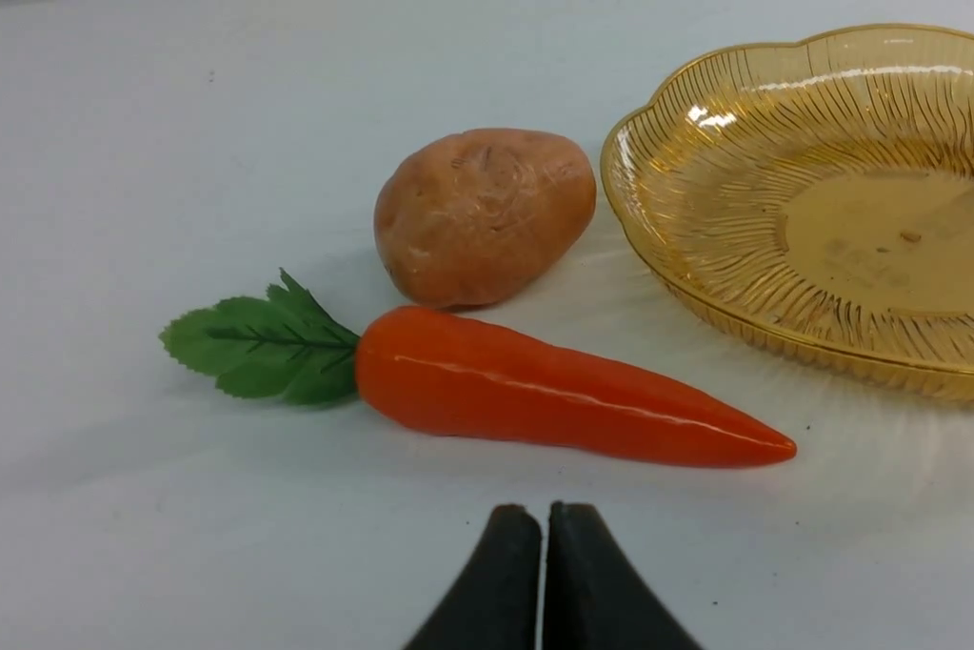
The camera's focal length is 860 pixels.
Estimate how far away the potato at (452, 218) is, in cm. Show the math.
Real size ~ 8.7 cm
Endpoints: (375, 222), (593, 212)
Size in pixels = sqrt((593 - 375)**2 + (222 - 212)**2) = 218 px
Depth = focal length * real size / size in pixels = 860 * 8.7 / 218 = 34.3 cm
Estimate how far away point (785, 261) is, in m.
0.348
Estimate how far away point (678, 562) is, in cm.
25.0
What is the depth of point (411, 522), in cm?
26.6
